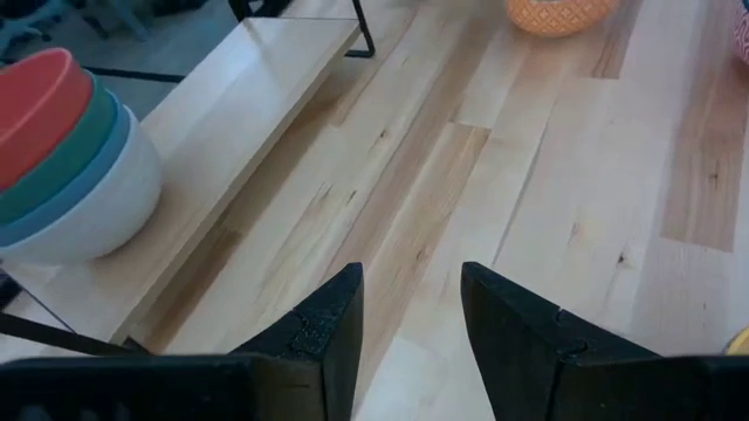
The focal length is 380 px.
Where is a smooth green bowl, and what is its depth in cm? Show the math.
Pixel: (40, 185)
Opposite edges: (13, 221), (107, 93)
Span in pixels = sqrt((107 - 13)^2 + (221 - 93)^2) = 159 px
Real span: about 10.9 cm
Depth = focal length * real span / span in pixels = 380 * 10.9 / 159 = 26.1 cm
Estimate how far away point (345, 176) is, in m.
0.369
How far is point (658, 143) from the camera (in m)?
0.296
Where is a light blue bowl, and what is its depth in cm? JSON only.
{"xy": [29, 223], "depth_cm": 24.6}
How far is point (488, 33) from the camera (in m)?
0.440
